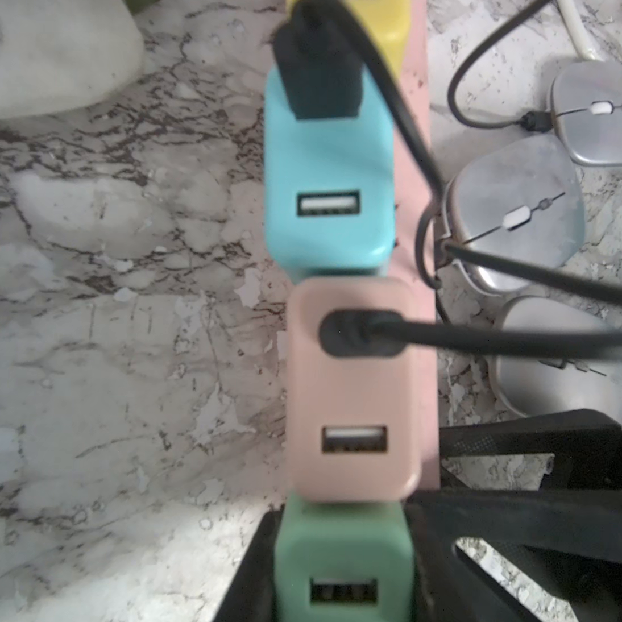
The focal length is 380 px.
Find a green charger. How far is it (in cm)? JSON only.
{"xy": [344, 548], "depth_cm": 6.5}
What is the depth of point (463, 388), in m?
0.179
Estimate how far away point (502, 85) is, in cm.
20.7
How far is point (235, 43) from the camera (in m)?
0.138
